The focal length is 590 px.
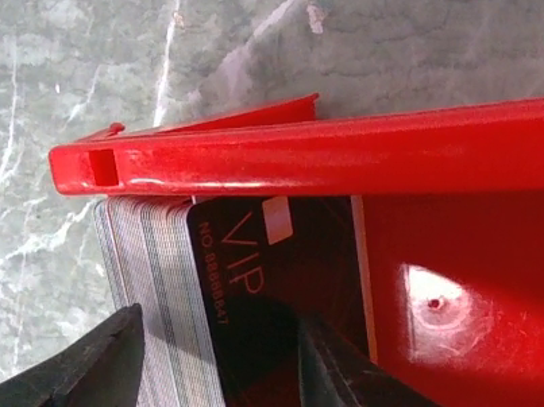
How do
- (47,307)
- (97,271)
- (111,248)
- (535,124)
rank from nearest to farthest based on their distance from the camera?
(535,124) → (111,248) → (97,271) → (47,307)

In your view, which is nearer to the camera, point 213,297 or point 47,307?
point 213,297

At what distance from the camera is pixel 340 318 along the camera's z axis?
156 millimetres

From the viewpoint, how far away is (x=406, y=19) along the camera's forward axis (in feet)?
0.50

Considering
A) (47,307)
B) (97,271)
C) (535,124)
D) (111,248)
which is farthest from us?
(47,307)

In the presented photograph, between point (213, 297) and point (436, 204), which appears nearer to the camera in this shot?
point (213, 297)

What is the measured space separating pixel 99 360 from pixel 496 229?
0.332ft

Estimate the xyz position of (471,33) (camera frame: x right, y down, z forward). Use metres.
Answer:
(0.047, -0.040, 0.145)

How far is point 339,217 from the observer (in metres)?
0.15

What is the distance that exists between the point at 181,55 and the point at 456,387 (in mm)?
132

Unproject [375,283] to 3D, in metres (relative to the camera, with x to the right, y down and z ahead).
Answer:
(0.030, 0.024, 0.171)

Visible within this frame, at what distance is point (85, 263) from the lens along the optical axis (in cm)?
24.8

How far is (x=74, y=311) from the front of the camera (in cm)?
26.2

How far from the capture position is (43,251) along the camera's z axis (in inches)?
10.33

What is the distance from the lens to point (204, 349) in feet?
0.41

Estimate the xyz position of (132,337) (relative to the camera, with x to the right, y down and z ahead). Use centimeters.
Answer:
(-3.2, 3.1, 13.2)

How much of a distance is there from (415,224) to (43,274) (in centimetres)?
18.3

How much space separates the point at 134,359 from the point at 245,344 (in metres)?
0.03

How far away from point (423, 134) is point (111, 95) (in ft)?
0.52

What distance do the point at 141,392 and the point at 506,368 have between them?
98 millimetres

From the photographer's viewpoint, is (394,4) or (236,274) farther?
(394,4)

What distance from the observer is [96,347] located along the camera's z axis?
0.11 meters

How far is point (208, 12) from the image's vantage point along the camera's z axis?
0.18m
